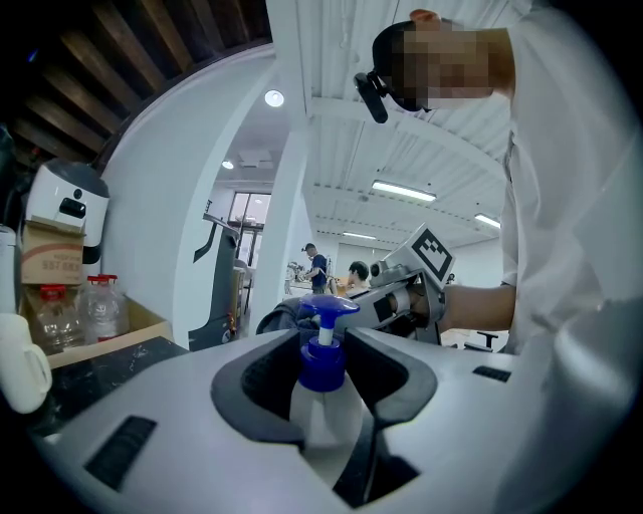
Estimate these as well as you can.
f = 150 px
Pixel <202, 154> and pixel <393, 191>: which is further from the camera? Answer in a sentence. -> Seen from the camera, of pixel <202, 154> and pixel <393, 191> the further one is pixel <393, 191>.
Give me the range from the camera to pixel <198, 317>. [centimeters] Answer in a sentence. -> From the lens, pixel <198, 317> is about 82.7 cm away.
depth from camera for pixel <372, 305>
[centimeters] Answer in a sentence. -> Seen from the camera, pixel <372, 305> lies at a depth of 13.1 cm.
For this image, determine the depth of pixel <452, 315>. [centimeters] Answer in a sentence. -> The camera sees pixel <452, 315> at a depth of 15.7 cm.
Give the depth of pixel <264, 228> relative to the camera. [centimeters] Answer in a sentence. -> Pixel <264, 228> sits 134.7 cm from the camera.
